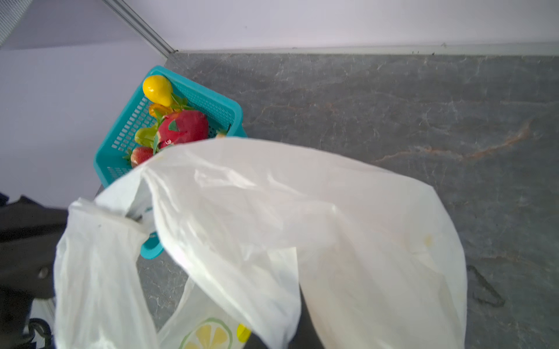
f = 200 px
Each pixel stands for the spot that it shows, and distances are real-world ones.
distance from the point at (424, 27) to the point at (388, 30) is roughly 52 mm
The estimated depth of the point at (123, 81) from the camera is 639 mm.
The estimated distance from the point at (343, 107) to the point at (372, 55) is 107 mm.
